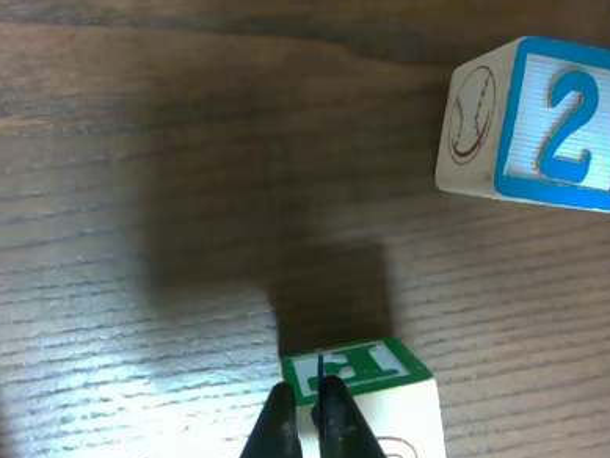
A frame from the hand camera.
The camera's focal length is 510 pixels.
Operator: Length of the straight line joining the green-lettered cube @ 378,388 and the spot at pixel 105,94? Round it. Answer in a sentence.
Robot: They're about 3 in apart.
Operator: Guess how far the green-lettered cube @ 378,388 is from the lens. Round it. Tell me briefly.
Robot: Estimated at 4 in.
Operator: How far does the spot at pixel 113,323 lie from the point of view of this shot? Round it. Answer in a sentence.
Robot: I'd estimate 5 in.
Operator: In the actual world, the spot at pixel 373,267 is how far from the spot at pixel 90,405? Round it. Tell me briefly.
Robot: Roughly 3 in.
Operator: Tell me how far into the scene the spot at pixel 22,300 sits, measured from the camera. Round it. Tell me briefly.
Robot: About 5 in from the camera.
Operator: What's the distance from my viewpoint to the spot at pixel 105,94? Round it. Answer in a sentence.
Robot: I'd say 4 in.
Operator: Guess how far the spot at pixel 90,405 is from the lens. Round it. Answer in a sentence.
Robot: It's about 5 in away.
